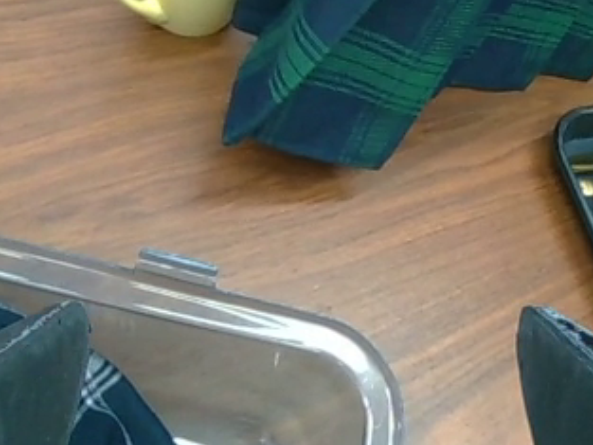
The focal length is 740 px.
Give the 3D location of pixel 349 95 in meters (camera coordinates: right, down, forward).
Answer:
(0.029, -0.069, 0.398)

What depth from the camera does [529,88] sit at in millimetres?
535

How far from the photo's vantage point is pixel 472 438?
1.340 feet

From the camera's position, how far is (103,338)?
322mm

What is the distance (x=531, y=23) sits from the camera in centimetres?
47.6

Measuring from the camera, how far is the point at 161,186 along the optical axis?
0.428 meters

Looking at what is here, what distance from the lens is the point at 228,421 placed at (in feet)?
1.209

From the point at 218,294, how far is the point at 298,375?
5.1 cm

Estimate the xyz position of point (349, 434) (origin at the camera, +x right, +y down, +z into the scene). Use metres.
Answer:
(0.023, 0.091, 0.319)

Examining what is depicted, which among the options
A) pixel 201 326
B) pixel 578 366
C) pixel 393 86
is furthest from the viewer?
pixel 393 86

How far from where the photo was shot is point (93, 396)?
332 millimetres

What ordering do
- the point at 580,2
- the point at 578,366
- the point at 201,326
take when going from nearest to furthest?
the point at 578,366
the point at 201,326
the point at 580,2

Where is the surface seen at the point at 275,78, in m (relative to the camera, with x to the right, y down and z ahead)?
(-0.010, -0.073, 0.374)

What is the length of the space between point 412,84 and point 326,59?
50mm

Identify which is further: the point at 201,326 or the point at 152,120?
the point at 152,120

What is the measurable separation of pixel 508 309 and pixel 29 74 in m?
0.319

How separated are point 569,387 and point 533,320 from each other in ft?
0.078

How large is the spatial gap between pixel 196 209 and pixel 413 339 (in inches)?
5.75

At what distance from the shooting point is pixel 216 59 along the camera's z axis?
476 millimetres

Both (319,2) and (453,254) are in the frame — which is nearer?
(319,2)

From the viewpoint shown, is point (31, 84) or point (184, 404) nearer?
point (184, 404)

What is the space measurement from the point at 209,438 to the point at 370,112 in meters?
0.191

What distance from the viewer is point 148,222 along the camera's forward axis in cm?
41.7
